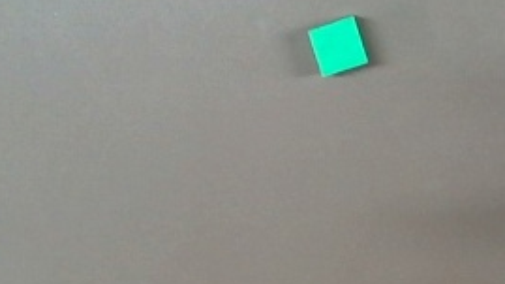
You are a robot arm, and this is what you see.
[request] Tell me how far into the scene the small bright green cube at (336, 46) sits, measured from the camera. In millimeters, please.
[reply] The estimated depth of the small bright green cube at (336, 46) from the camera is 523 mm.
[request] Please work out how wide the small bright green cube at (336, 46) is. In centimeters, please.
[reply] To grasp the small bright green cube at (336, 46), the gripper must open about 3.5 cm.
